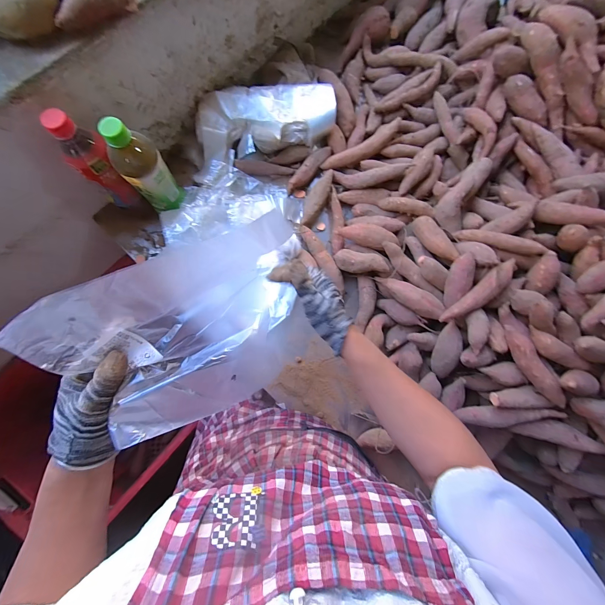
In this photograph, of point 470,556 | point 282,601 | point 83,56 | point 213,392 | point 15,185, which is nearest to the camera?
point 282,601

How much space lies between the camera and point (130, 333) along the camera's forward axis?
10.67 inches

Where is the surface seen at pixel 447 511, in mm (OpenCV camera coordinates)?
(134, 193, 262)

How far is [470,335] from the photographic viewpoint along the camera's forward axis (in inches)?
18.31

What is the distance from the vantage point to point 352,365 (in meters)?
0.367

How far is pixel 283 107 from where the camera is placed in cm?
55.1

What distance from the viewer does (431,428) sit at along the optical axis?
0.337 meters

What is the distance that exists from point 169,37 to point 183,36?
0.082ft

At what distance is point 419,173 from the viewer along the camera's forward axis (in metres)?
0.557

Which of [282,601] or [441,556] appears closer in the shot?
[282,601]

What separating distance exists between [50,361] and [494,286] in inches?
22.08

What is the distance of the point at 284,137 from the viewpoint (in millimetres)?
563

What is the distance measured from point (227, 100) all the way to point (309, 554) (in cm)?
67.7

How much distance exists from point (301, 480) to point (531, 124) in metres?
0.720

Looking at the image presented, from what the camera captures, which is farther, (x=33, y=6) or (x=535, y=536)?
(x=33, y=6)

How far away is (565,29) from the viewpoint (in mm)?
485

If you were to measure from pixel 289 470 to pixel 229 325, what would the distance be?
0.161m

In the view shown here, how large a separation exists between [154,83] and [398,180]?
46.9cm

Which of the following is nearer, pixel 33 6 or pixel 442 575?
pixel 442 575

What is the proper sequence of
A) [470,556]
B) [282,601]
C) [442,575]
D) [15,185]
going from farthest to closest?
[15,185]
[470,556]
[442,575]
[282,601]

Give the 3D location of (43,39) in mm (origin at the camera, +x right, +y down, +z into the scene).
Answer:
(-324, -329, 354)

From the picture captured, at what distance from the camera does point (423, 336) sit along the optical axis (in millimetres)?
496

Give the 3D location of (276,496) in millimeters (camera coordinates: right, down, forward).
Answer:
(-23, 174, 254)
